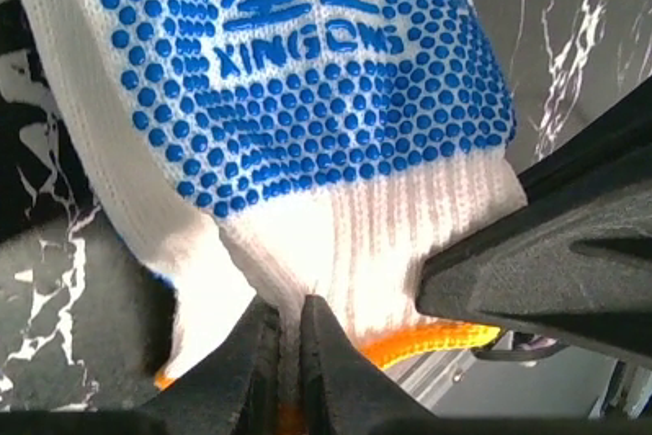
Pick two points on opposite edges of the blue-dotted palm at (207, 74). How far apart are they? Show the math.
True span ≈ 9.4 cm
Edge pixels: (59, 106), (478, 18)
Span in pixels = √((478 - 59)² + (106 - 18)²) = 428 px
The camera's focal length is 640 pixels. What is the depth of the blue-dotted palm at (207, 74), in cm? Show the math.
Distance = focal length × true span / span in pixels = 640 × 9.4 / 428 = 14.1 cm
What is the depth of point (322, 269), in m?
0.136
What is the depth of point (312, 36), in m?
0.134
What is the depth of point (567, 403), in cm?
69.7
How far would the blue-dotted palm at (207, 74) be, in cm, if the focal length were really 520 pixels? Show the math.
Distance = focal length × true span / span in pixels = 520 × 9.4 / 428 = 11.4 cm
